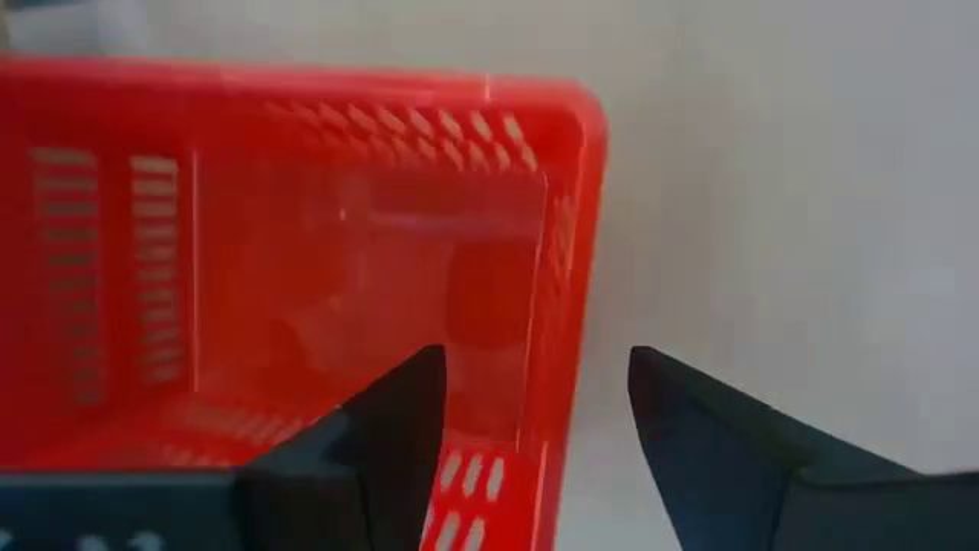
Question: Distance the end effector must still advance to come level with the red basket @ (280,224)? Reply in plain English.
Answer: The forward offset of the red basket @ (280,224) from the gripper's fingertips along the tool axis is 54 mm.

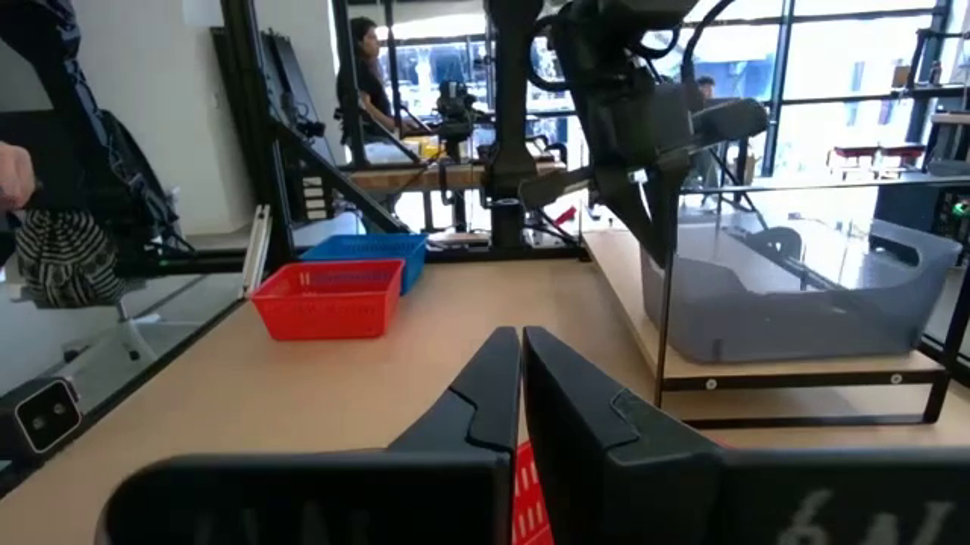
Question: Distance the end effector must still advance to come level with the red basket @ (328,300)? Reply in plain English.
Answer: The forward offset of the red basket @ (328,300) from the gripper's fingertips along the tool axis is 381 mm.

